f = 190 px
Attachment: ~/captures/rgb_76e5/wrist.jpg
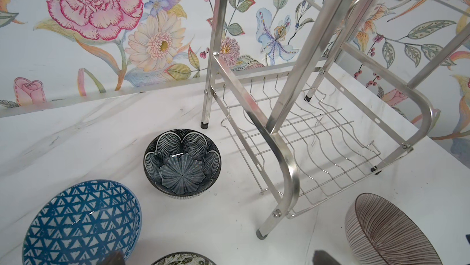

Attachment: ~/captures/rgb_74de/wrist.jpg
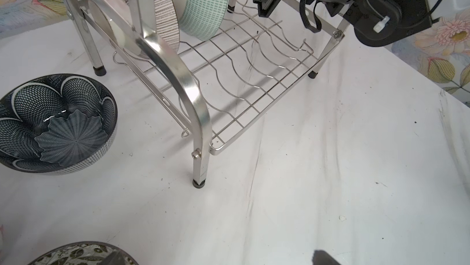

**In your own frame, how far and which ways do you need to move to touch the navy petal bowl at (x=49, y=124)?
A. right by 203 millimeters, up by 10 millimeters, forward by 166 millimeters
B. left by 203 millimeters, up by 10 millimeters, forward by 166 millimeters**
B

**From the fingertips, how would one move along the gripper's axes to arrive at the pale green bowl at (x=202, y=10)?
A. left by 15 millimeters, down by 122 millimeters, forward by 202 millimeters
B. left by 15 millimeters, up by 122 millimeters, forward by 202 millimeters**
B

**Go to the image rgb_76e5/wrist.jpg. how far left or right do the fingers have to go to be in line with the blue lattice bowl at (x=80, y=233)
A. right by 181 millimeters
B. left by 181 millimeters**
B

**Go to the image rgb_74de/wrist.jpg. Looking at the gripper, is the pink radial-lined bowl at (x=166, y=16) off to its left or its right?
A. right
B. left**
B

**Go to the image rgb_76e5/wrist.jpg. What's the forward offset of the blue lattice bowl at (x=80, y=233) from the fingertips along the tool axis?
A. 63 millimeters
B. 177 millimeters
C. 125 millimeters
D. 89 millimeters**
C

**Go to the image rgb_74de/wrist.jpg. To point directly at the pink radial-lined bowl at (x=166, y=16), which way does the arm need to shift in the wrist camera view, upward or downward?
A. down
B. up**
B

